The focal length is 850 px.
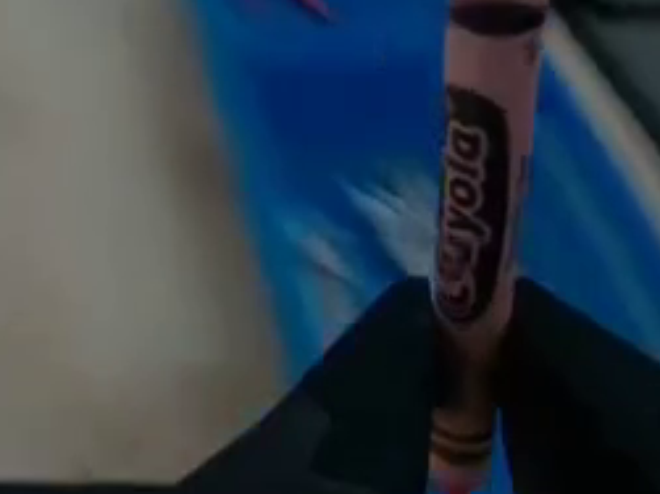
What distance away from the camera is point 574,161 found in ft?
0.89

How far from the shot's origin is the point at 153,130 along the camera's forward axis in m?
0.31

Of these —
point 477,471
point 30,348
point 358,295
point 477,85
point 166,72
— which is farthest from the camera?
point 166,72

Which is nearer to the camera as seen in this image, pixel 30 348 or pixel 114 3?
pixel 30 348

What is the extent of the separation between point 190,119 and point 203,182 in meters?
0.03

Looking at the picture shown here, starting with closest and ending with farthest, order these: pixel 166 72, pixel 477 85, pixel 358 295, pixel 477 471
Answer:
pixel 477 85 < pixel 477 471 < pixel 358 295 < pixel 166 72

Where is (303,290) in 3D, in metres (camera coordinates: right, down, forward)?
(-0.006, 0.010, 0.211)

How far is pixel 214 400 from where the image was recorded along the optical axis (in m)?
0.25

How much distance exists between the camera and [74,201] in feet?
0.93

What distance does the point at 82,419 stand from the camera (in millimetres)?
241

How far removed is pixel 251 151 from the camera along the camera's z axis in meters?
0.23

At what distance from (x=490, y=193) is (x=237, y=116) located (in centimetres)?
17.3

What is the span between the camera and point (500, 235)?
8.3 cm

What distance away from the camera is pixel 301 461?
0.06 meters

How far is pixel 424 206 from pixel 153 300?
96 mm

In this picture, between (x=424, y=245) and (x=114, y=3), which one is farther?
(x=114, y=3)

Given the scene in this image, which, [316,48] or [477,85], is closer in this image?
[477,85]

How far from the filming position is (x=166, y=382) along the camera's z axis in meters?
0.25

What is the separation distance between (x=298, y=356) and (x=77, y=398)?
0.231ft

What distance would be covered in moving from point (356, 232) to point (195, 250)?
0.175 feet

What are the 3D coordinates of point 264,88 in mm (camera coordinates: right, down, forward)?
(-20, -50, 265)

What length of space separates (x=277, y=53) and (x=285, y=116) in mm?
25

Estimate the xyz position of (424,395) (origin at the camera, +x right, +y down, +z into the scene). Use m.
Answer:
(0.009, 0.013, 0.078)
